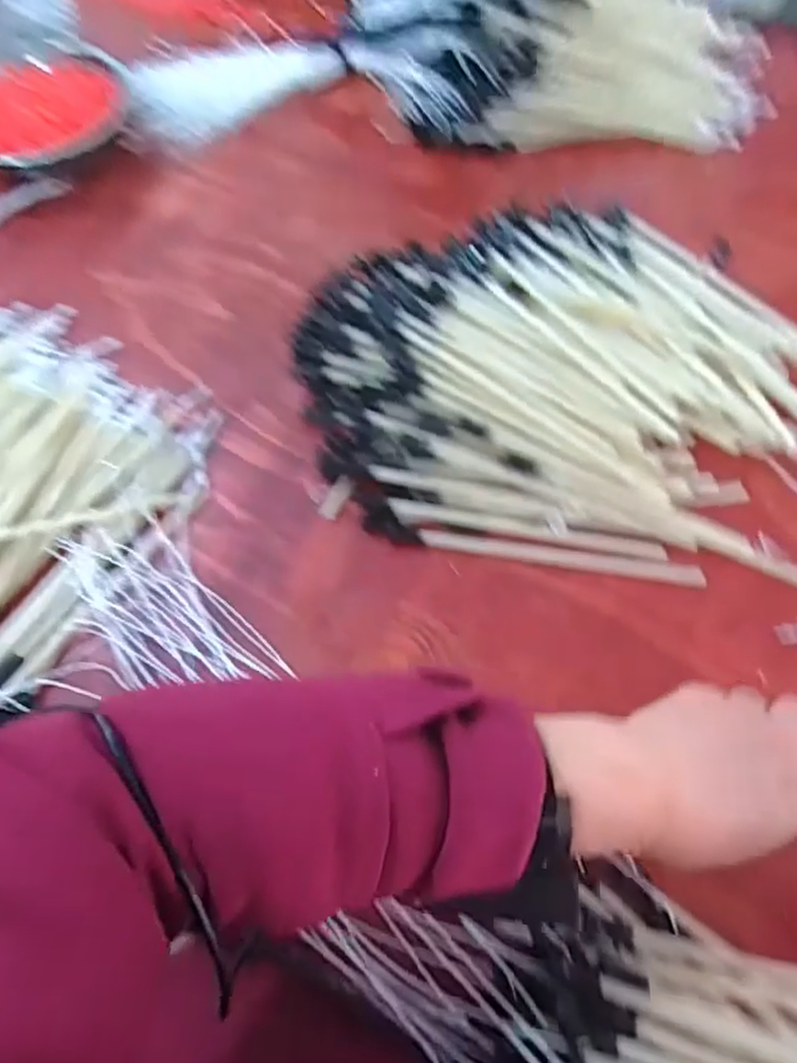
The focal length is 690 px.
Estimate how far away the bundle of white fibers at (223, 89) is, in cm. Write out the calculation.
Edge pixels: (131, 103), (344, 76)
Physical size ≈ 20.7 cm
Size in the image = √((344 - 131)² + (103 - 76)²) = 215 px
Depth = focal length × physical size / size in the image = 690 × 20.7 / 215 = 66.4 cm
